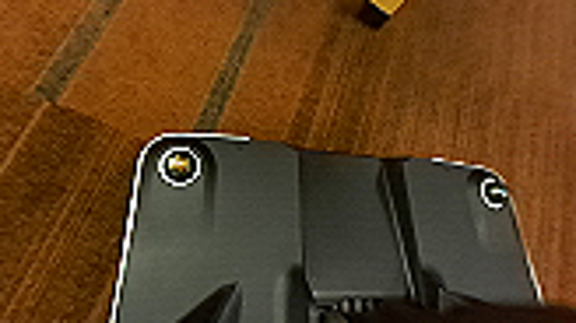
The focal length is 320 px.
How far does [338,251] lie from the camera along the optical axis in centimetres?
47.5

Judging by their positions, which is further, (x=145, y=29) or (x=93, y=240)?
(x=145, y=29)

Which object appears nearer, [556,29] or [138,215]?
[138,215]

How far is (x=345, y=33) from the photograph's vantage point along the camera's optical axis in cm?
96.0

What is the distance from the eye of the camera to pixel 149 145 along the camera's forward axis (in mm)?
441

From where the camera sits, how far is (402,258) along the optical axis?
1.643 feet

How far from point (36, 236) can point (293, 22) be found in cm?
79.2

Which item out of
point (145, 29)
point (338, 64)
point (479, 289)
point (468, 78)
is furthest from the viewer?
point (468, 78)

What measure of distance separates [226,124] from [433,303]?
1.831 feet

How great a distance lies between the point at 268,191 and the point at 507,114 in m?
1.010

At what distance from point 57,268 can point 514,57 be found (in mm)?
1495

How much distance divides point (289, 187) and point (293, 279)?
0.129 metres

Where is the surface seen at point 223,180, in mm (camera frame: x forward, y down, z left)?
(450, 27, 92)

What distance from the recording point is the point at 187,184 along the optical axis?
17.13 inches

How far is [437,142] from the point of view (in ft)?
3.163

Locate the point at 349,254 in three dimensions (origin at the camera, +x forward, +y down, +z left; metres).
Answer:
(0.477, 0.139, -0.092)

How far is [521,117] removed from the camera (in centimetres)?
109.8

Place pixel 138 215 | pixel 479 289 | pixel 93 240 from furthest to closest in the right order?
pixel 93 240, pixel 479 289, pixel 138 215

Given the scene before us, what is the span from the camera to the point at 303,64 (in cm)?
88.5

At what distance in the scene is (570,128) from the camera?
3.811ft

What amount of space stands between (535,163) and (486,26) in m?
0.519

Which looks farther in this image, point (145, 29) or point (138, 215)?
point (145, 29)

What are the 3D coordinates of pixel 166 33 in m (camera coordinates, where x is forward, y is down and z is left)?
(0.787, -0.317, 0.299)
